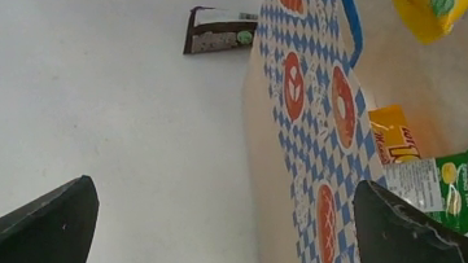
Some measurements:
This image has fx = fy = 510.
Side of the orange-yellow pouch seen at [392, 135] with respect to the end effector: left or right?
Right

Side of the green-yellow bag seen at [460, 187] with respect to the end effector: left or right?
Right

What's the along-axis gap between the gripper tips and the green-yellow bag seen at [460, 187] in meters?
Approximately 0.146 m

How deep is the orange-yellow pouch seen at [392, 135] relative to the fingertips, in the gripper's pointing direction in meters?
Approximately 0.224 m

